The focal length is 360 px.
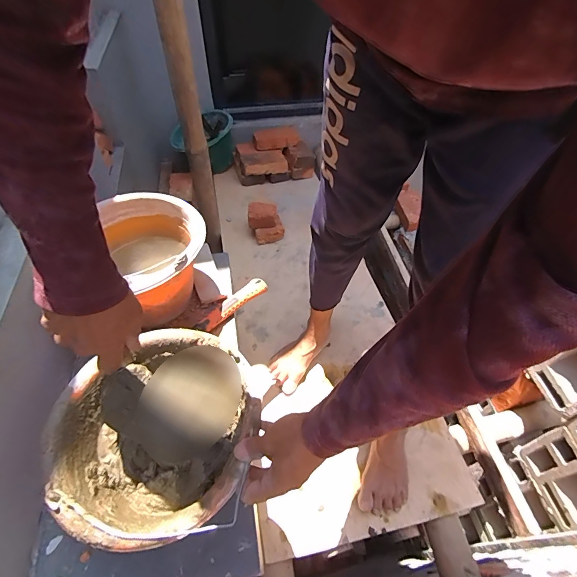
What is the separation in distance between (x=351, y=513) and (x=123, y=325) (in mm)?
629

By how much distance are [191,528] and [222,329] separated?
1.225 feet

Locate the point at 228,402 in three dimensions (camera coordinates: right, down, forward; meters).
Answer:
(-0.091, 0.173, 0.539)

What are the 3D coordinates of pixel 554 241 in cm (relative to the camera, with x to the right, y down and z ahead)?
(13.9, -2.5, 18.7)

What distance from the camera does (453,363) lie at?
0.794 ft

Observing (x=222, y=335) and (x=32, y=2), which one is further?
(x=222, y=335)

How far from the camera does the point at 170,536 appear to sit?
1.173 feet

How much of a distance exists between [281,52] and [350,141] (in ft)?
7.180

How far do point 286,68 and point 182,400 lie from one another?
238.2 centimetres

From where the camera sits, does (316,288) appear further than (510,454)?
No

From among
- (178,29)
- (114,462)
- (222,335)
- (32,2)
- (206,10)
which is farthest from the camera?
(206,10)

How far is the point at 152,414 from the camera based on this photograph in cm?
50.1

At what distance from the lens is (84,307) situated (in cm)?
33.1

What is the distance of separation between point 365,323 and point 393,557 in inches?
49.38

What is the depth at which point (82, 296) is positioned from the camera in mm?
322

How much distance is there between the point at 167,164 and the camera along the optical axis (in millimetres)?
1665

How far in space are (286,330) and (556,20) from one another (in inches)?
35.54

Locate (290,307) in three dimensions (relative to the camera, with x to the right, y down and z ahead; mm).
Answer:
(5, 57, 1092)

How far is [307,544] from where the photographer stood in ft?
2.295

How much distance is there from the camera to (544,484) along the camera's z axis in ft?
2.863

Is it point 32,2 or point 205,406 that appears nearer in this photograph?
point 32,2

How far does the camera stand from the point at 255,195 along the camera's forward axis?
1.520 meters

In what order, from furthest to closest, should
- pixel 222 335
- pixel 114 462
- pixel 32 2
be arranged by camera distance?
pixel 222 335 > pixel 114 462 > pixel 32 2
